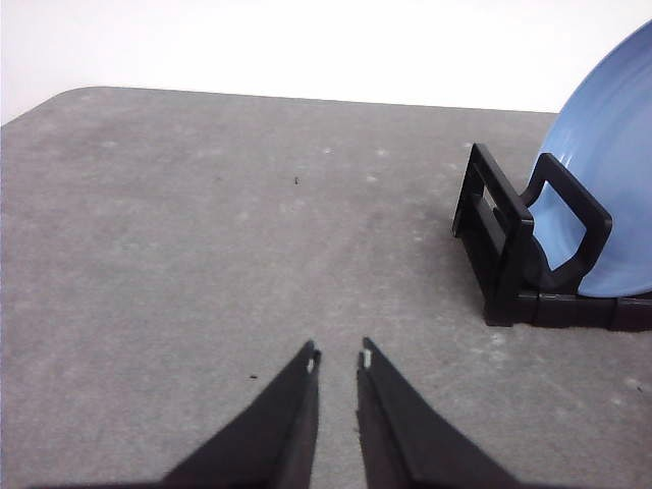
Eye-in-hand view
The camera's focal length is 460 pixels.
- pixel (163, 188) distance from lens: 434 mm
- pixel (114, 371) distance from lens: 254 mm
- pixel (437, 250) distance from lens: 376 mm
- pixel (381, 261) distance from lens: 358 mm
